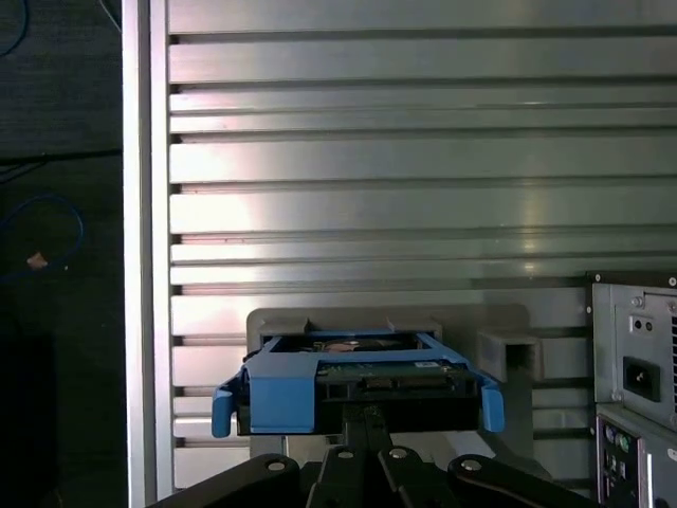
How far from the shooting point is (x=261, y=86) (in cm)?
32.7

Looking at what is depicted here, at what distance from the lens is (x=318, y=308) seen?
12.65 inches

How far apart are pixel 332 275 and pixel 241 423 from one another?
0.553 ft

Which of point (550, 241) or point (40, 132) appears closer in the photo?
point (550, 241)

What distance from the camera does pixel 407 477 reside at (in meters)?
0.094

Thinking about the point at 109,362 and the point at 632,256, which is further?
the point at 109,362

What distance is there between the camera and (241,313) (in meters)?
0.325

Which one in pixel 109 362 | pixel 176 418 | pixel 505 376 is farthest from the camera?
pixel 109 362

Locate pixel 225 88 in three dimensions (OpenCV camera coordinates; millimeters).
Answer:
(-89, -134, 327)

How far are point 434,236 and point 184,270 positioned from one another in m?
0.197

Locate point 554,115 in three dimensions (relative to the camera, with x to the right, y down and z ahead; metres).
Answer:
(0.170, -0.113, 0.327)

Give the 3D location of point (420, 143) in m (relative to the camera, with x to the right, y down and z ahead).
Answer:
(0.064, -0.090, 0.326)

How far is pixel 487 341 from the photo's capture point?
0.303 metres

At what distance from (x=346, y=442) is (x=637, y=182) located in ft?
1.084

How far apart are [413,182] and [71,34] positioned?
1272 millimetres

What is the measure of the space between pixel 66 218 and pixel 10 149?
9.72 inches

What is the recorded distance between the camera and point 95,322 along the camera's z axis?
44.39 inches

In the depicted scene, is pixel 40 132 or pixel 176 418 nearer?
pixel 176 418

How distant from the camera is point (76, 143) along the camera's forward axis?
113.8 cm

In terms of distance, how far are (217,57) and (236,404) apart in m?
0.273

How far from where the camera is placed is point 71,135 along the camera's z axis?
3.736ft

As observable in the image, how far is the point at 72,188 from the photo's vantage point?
3.727ft

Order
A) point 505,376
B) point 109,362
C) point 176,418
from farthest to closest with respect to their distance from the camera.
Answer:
point 109,362 → point 176,418 → point 505,376
